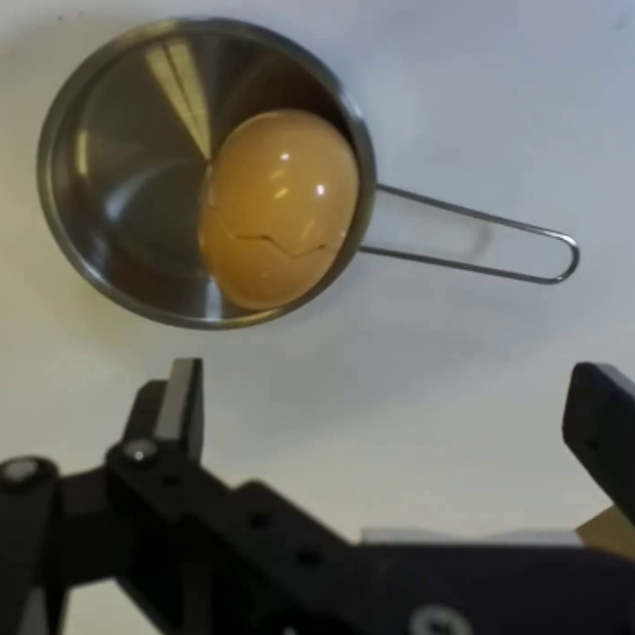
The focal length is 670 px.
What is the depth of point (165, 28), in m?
0.187
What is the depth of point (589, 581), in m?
0.090
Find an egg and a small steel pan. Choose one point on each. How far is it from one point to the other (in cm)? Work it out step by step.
Egg: pixel (278, 193), depth ~ 17.9 cm
Small steel pan: pixel (189, 74), depth ~ 19.4 cm
Difference across the image ~ 4.5 cm
Depth difference = 19.4 - 17.9 = 1.5 cm
Total distance = sqrt(difference across the image**2 + depth difference**2) = sqrt(4.5**2 + 1.5**2) = 4.7 cm
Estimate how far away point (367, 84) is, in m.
0.199
